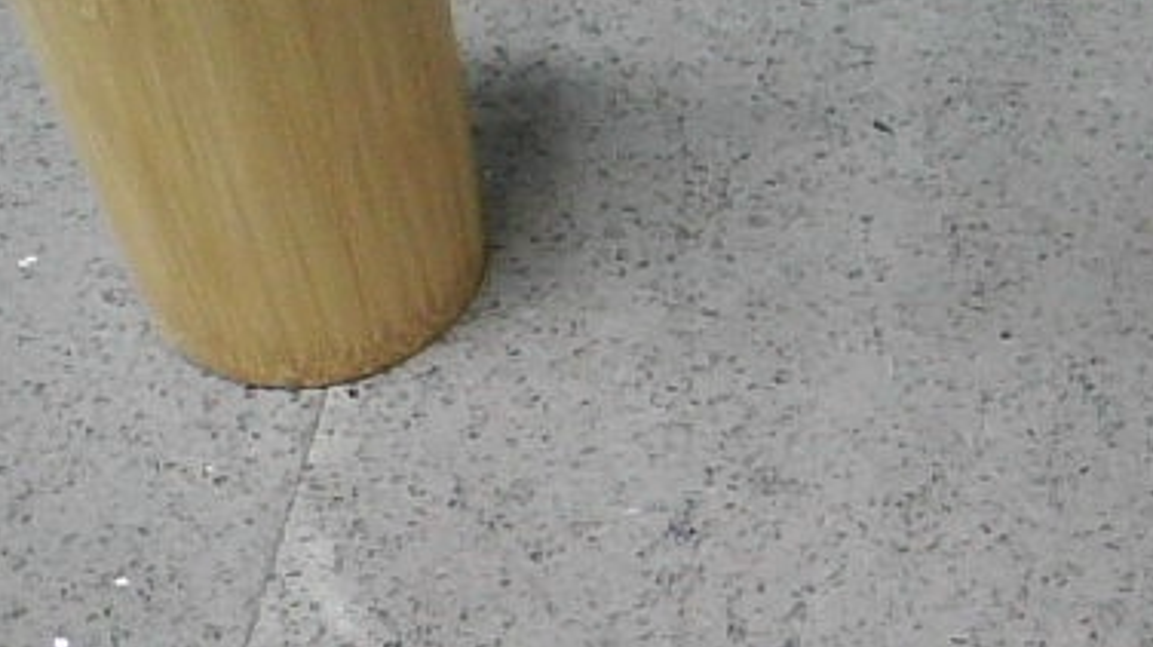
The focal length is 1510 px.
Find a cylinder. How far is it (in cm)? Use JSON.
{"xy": [219, 41], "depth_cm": 26.3}
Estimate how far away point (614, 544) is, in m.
0.32
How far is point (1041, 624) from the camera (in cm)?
31.0
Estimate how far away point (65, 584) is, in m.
0.31
